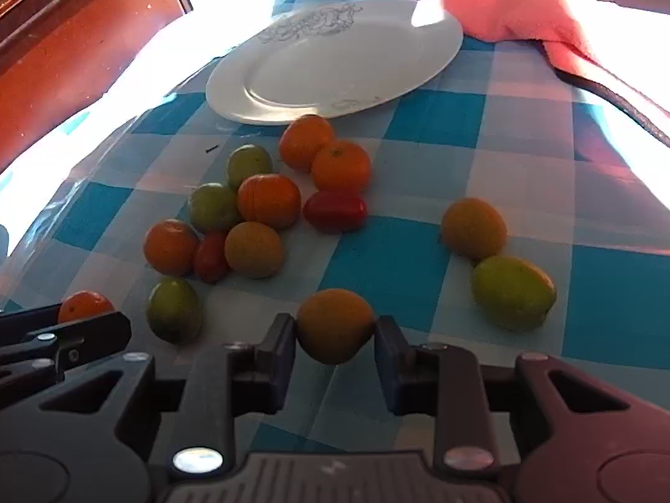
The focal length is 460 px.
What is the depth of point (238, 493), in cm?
5.0
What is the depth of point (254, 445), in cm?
17.2
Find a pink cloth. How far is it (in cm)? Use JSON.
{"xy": [543, 18], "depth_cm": 27.1}
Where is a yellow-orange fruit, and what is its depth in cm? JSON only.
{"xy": [336, 324], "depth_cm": 13.7}
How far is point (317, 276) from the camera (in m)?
0.219
